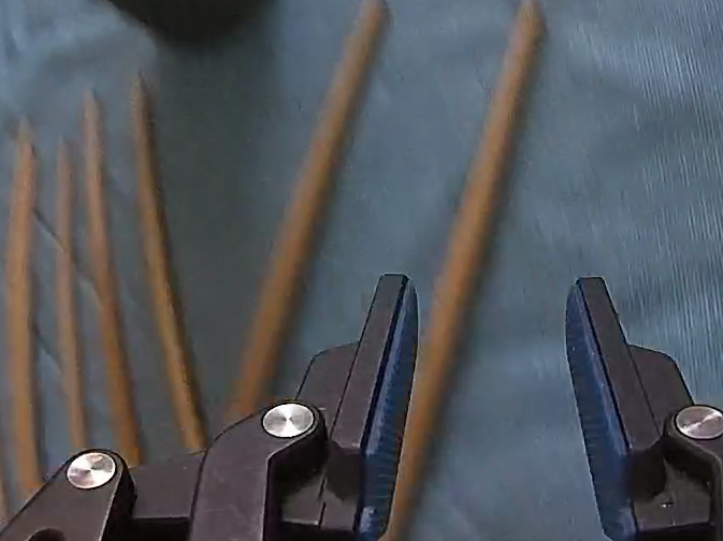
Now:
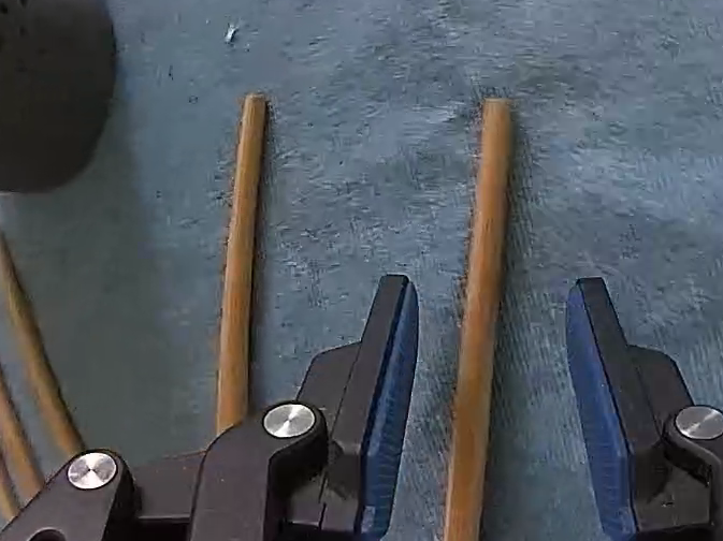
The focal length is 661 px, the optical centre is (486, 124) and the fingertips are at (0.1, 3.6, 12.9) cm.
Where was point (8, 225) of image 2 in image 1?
[150, 79]
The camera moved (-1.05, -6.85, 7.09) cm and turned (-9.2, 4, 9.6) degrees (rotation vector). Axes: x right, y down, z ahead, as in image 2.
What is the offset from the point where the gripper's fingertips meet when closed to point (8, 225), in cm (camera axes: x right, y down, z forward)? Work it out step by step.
In image 1: (150, 79)
Lens distortion: too large to triangulate
Estimated depth ≈ 18.6 cm
Right of the camera ≈ -16.9 cm
Down from the camera ≈ 3.6 cm
Offset = (right, down, depth) − fingertips = (-16.9, 3.6, 18.6) − (0.1, 3.6, 12.9) = (-17.0, 0.0, 5.7) cm
Between the fingers? no
